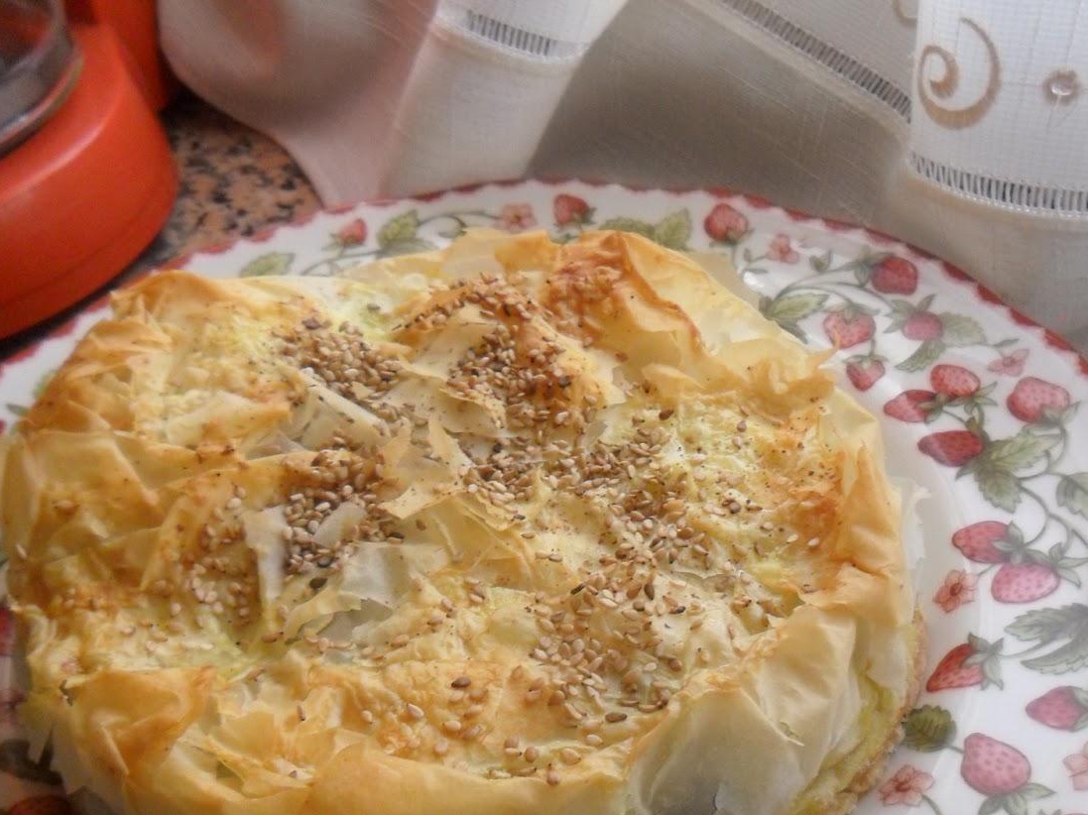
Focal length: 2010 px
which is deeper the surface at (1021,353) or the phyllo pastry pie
surface at (1021,353)
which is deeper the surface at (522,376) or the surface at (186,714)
surface at (522,376)
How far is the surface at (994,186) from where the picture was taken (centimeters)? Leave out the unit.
50.7
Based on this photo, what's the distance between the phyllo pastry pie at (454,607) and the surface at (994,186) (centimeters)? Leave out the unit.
18.6
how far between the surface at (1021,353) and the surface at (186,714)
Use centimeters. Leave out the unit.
23.4
